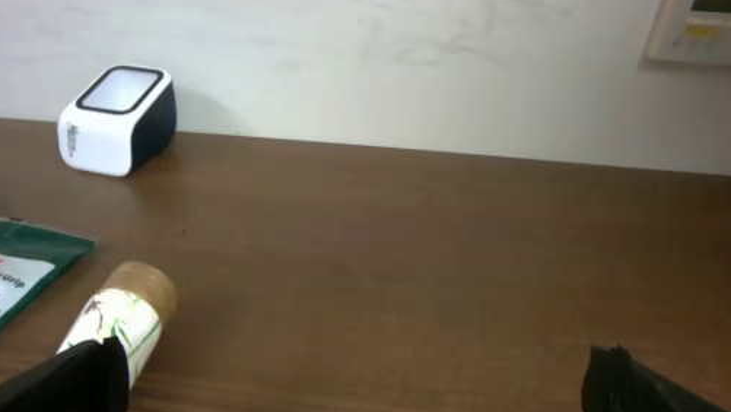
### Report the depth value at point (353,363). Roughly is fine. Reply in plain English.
Roughly 31 centimetres from the viewpoint.

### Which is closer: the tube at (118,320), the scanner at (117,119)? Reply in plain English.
The tube is nearer.

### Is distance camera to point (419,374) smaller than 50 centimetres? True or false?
True

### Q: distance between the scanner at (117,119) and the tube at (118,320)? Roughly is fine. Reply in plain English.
Around 29 centimetres.

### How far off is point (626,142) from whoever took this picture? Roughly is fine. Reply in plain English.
Approximately 63 centimetres.

